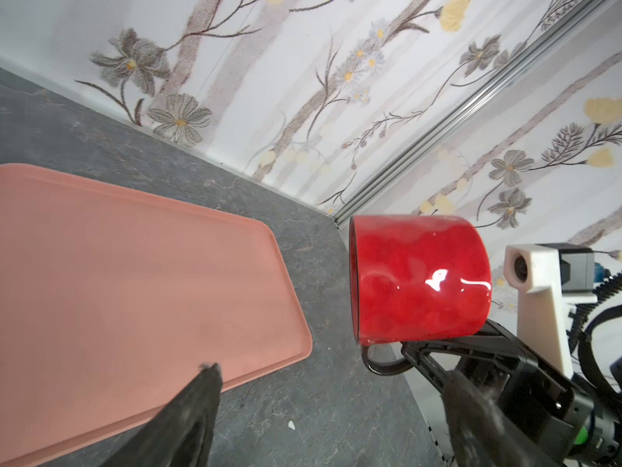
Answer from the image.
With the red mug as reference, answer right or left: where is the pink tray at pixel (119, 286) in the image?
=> Left
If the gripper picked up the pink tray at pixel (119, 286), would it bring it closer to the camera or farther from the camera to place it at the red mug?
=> Closer
